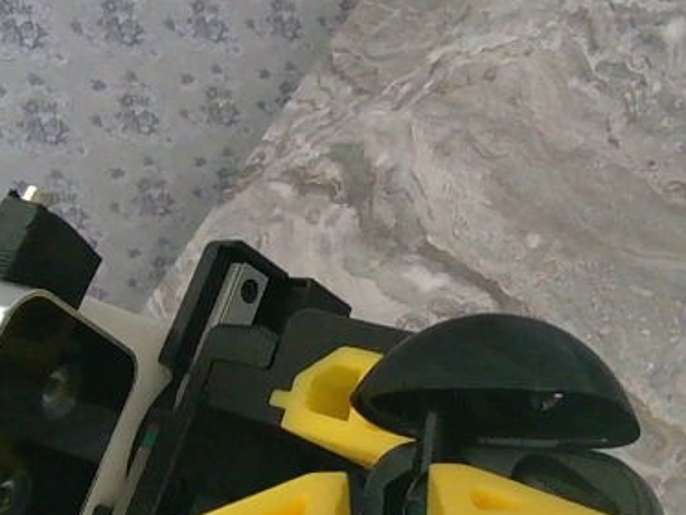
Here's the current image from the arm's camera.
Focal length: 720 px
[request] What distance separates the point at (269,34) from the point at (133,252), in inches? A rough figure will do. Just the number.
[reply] 11
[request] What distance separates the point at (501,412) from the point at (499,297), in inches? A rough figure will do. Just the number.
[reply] 14
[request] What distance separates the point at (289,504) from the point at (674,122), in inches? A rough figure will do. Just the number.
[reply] 17
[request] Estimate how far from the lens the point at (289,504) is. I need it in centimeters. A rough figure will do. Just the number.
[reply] 8
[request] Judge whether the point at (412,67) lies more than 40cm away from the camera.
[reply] yes
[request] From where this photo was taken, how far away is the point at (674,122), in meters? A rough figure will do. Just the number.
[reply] 0.43
